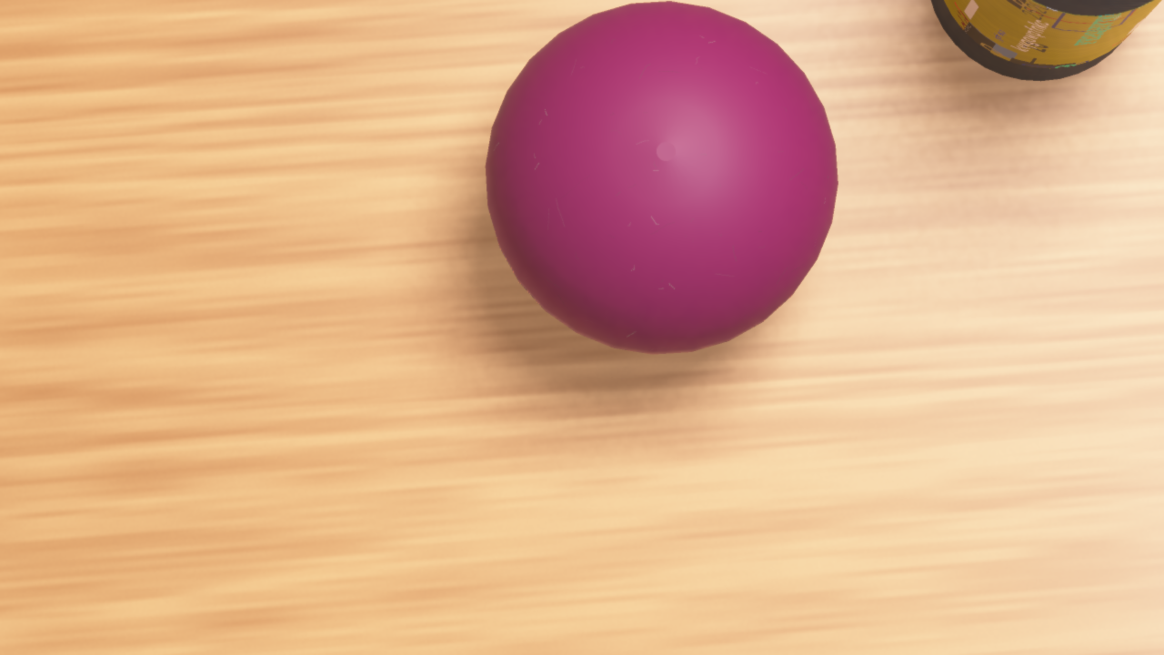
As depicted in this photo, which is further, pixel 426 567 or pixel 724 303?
pixel 426 567

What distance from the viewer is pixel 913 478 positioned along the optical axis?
624 millimetres

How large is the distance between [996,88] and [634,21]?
0.298ft

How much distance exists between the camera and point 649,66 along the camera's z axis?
56.8 cm

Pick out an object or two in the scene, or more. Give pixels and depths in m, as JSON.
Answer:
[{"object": "ball", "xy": [661, 177], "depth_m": 0.563}]

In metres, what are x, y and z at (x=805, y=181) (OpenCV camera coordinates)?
(0.041, -0.027, 0.575)

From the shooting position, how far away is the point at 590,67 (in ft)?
1.88

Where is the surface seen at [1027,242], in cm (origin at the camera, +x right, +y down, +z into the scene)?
(8.9, -1.7, 62.9)

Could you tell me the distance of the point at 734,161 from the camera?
56.5 cm

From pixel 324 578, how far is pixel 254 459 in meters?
0.03

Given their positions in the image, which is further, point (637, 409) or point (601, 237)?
point (637, 409)

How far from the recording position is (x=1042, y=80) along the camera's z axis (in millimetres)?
631

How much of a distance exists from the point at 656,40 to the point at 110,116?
0.12m

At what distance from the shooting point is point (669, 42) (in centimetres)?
57.2

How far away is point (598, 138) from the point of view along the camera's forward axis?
0.57 meters

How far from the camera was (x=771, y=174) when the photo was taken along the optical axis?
569 mm

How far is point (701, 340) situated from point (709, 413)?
0.04m
